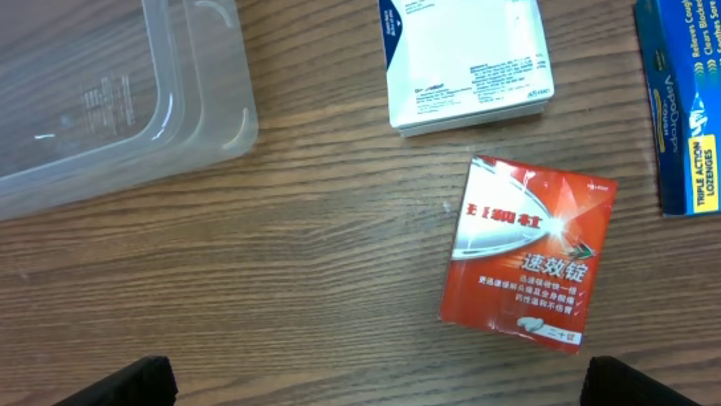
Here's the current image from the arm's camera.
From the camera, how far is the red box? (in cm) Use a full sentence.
Along the camera's viewing axis, the red box is 21.0 cm out.

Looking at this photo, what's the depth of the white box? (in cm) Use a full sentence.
The image puts the white box at a depth of 20.9 cm.

